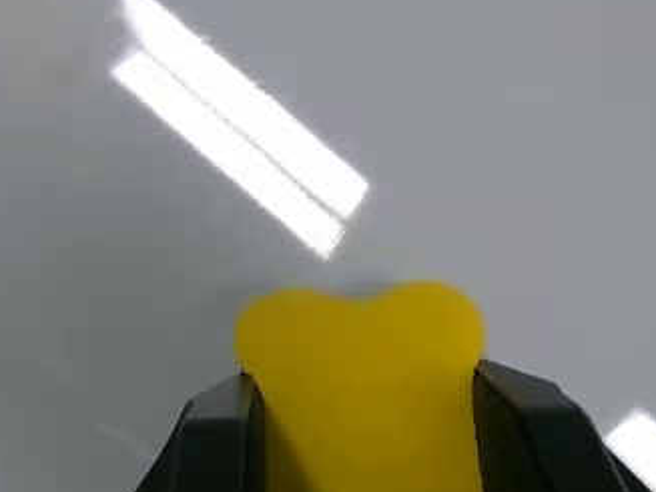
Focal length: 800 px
**Question:** Answer this for the image: the spot at (189,426) closer to the camera than the spot at (408,326)?
(A) No
(B) Yes
**Answer:** (B) Yes

**Question:** Is the camera closer to the spot at (584,458) than to the spot at (394,370)?
(A) No
(B) Yes
**Answer:** (B) Yes

**Question:** Is the spot at (468,324) more than 5 cm from where the picture was taken?
(A) No
(B) Yes
**Answer:** (B) Yes

**Question:** Tell me the distance between the camera and the spot at (470,350).
(A) 5.6 cm
(B) 9.9 cm
**Answer:** (B) 9.9 cm

**Question:** Say how far the spot at (386,352) is from the spot at (189,426).
(A) 0.8 cm
(B) 2.9 cm
(C) 1.6 cm
**Answer:** (B) 2.9 cm

**Question:** What depth would a depth sensor at the camera report for the spot at (386,352)?
(A) 7.0 cm
(B) 13.8 cm
(C) 9.8 cm
**Answer:** (C) 9.8 cm

**Question:** How far off is the spot at (584,458) from the spot at (394,370)?
(A) 4.9 cm
(B) 2.9 cm
(C) 1.8 cm
(D) 1.1 cm
**Answer:** (B) 2.9 cm

